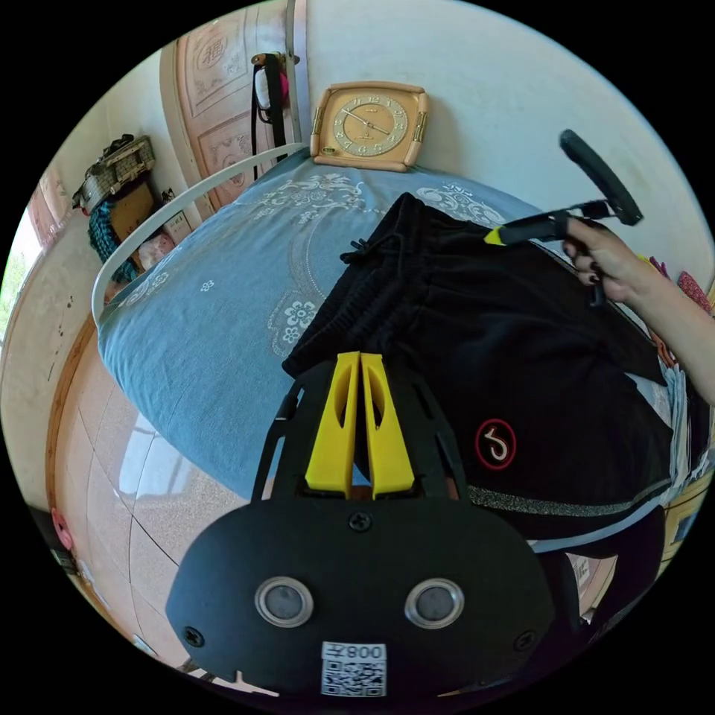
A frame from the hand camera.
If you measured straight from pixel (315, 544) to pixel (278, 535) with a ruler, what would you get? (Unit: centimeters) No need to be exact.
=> 1 centimetre.
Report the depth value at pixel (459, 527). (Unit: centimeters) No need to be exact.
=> 4 centimetres.
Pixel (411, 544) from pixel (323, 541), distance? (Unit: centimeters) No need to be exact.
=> 2 centimetres.
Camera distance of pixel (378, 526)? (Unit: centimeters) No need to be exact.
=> 5 centimetres.
